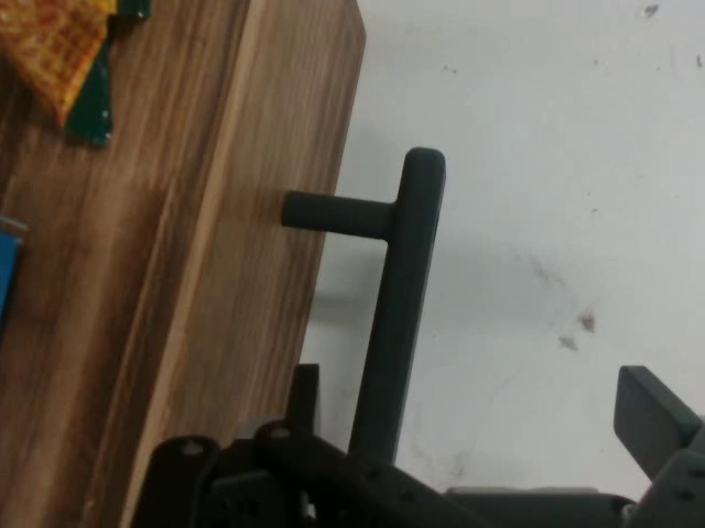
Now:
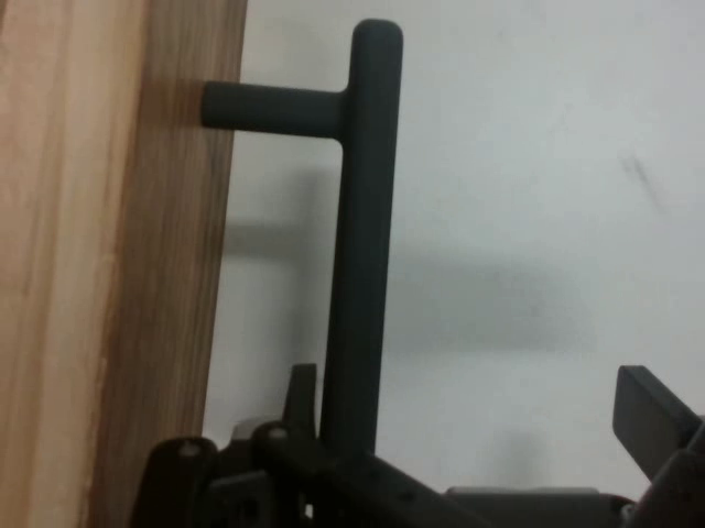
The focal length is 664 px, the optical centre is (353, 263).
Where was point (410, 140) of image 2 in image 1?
out of view
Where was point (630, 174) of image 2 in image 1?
out of view
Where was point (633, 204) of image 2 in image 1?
out of view
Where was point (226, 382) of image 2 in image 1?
out of view
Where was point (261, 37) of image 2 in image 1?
out of view
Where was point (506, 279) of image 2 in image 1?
out of view
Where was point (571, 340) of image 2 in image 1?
out of view
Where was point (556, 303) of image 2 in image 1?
out of view
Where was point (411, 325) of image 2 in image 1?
out of view
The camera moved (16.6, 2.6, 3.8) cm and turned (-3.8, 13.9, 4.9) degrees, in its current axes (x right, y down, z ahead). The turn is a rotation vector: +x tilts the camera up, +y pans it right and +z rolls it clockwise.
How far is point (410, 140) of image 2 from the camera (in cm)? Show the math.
In image 1: out of view, so can't triangulate
Depth by eye ≈ 26.8 cm
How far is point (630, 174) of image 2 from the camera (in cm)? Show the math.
In image 1: out of view, so can't triangulate
Depth by eye ≈ 26.7 cm
